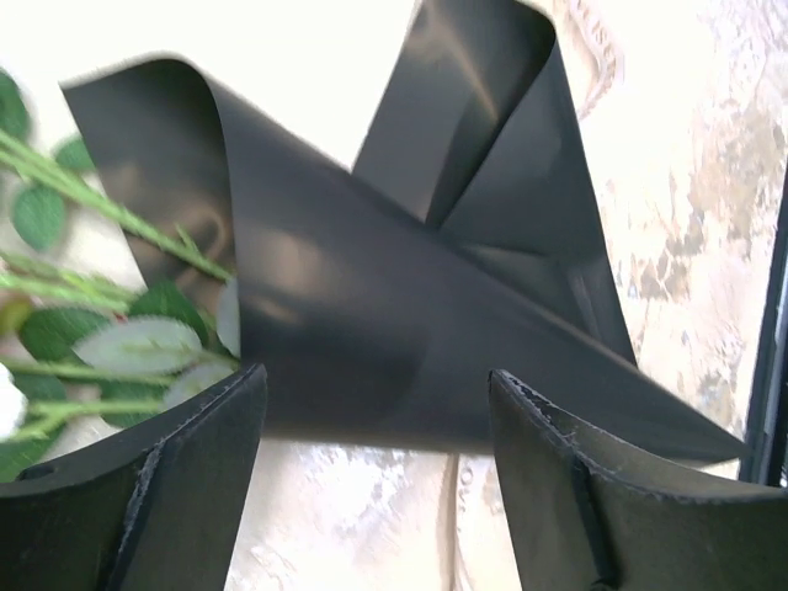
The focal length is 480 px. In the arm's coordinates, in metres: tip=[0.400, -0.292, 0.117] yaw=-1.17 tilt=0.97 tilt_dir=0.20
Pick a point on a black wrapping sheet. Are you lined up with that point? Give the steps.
Black wrapping sheet: pixel (434, 267)
Going straight down, the gripper lands at: (355, 373)
Offset right in the image ≈ 0.033 m
Offset up in the image ≈ 0.042 m
Image right, in the arm's axes = (cos(yaw), sin(yaw)) = (cos(-1.17), sin(-1.17)) = (0.390, -0.921)
Image up, in the arm's axes = (-sin(yaw), cos(yaw)) = (0.921, 0.390)
Move = offset right × image right + offset up × image up = 0.033 × (0.390, -0.921) + 0.042 × (0.921, 0.390) = (0.052, -0.014) m
New position = tip + move = (0.400, -0.292) + (0.052, -0.014) = (0.452, -0.306) m
Distance to move = √(0.052² + (-0.014)²) = 0.054 m
Lined up (within 0.02 m)? 0.054 ≥ 0.02, so no
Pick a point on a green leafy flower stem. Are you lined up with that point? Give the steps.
Green leafy flower stem: pixel (26, 160)
Going straight down, the gripper lands at: (355, 373)
Offset right in the image ≈ -0.128 m
Offset up in the image ≈ 0.086 m
Image right, in the arm's axes = (cos(yaw), sin(yaw)) = (cos(-1.17), sin(-1.17)) = (0.390, -0.921)
Image up, in the arm's axes = (-sin(yaw), cos(yaw)) = (0.921, 0.390)
Move = offset right × image right + offset up × image up = -0.128 × (0.390, -0.921) + 0.086 × (0.921, 0.390) = (0.029, 0.151) m
New position = tip + move = (0.400, -0.292) + (0.029, 0.151) = (0.429, -0.141) m
Distance to move = √(0.029² + 0.151²) = 0.154 m
Lined up (within 0.02 m)? 0.154 ≥ 0.02, so no
